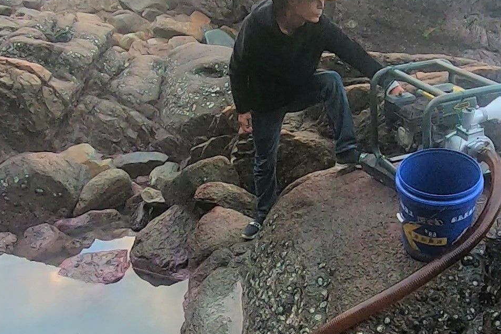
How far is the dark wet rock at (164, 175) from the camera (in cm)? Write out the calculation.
Edges: (150, 186), (176, 162)
Actual size ≈ 34.5 cm
Size in pixels = √((176 - 150)² + (186 - 162)²) = 35 px
Focal length ≈ 640 px
Distance = focal length × actual size / size in pixels = 640 × 34.5 / 35 = 630.9 cm
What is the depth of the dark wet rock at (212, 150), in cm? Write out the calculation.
Edges: (189, 162), (236, 135)
Actual size ≈ 46.6 cm
Size in pixels = √((236 - 189)² + (162 - 135)²) = 54 px
Distance = focal length × actual size / size in pixels = 640 × 46.6 / 54 = 552.3 cm
